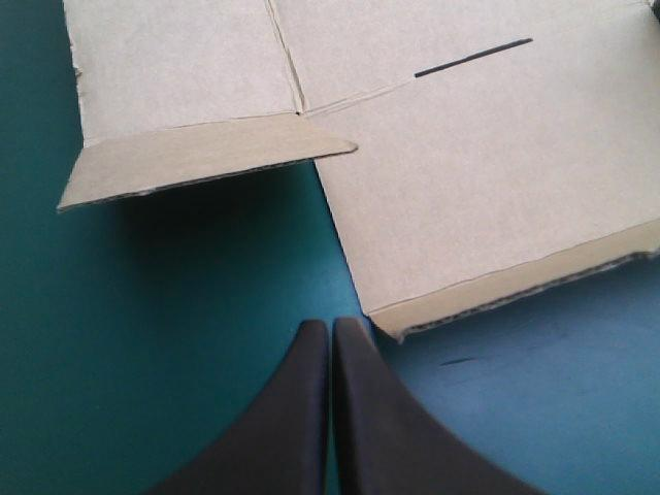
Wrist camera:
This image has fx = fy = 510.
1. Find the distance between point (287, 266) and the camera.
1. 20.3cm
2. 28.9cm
1
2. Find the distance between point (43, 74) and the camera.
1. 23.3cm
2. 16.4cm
1
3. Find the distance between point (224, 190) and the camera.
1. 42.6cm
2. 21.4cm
2
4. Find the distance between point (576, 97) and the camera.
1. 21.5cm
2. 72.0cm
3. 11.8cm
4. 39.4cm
1
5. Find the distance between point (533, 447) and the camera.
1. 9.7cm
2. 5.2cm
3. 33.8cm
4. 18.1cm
4
